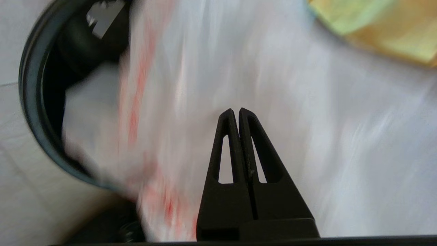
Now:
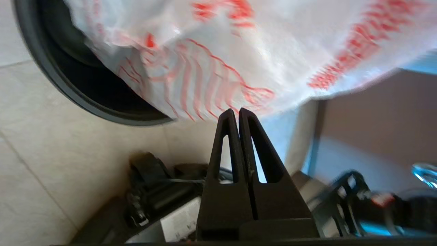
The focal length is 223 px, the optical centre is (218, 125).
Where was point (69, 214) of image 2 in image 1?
[61, 219]
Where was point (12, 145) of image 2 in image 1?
[11, 158]
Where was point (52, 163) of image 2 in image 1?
[49, 175]
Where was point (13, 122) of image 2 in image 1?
[13, 137]
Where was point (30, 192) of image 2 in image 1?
[24, 200]
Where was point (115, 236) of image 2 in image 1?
out of view
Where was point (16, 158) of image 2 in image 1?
[13, 169]
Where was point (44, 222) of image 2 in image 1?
[36, 227]
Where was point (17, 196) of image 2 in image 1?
[11, 203]
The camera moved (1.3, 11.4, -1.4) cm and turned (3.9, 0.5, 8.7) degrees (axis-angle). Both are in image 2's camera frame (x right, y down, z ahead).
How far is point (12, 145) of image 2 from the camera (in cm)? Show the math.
Same point in image 1: (11, 158)
Lens distortion: small
Without the rotation = (11, 158) rotated by (-3.9, -0.5, -8.7) degrees = (12, 206)
Parallax in y = 206 - 145 = 61 px
Pixels from centre = 206 - 125 = 81 px
Depth = (focal length * move down - pixels from centre * move ahead) / parallax = (223 * 11.4 - 81 * (-1.4)) / 61 = (2542.2 - (-113.4)) / 61 = 2655.6 / 61 = 43.5 cm
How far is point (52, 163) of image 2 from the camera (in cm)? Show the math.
Same point in image 1: (49, 175)
Lens distortion: small
Without the rotation = (49, 175) rotated by (-3.9, -0.5, -8.7) degrees = (53, 218)
Parallax in y = 218 - 163 = 55 px
Pixels from centre = 218 - 125 = 93 px
Depth = (focal length * move down - pixels from centre * move ahead) / parallax = (223 * 11.4 - 93 * (-1.4)) / 55 = (2542.2 - (-130.2)) / 55 = 2672.4 / 55 = 48.6 cm
